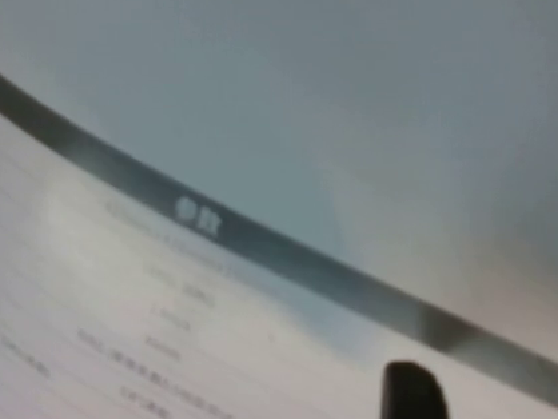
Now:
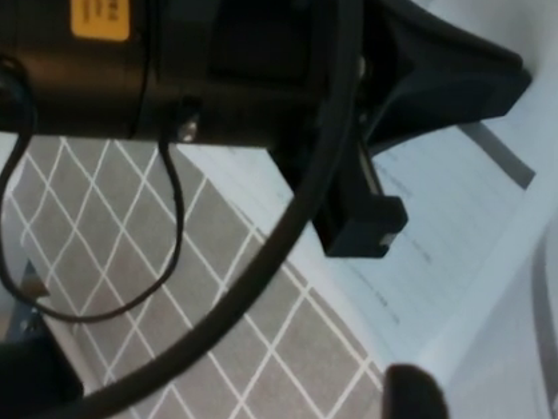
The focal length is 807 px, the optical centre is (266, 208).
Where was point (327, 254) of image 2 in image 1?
out of view
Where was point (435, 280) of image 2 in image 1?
out of view
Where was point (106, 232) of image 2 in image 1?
out of view
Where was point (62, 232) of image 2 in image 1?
out of view
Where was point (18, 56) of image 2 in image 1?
out of view
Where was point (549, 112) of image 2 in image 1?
out of view
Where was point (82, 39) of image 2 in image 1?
out of view
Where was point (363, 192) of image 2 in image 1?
out of view
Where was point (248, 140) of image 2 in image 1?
out of view
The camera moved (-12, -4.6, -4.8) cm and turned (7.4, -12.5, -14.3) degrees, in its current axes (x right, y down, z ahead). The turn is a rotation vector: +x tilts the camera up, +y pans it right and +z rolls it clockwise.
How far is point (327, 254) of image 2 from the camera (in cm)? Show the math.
Same point in image 1: out of view, so can't triangulate
Depth by eye ≈ 22.9 cm
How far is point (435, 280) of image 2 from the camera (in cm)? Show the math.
Same point in image 1: out of view, so can't triangulate
Depth by eye ≈ 32.5 cm
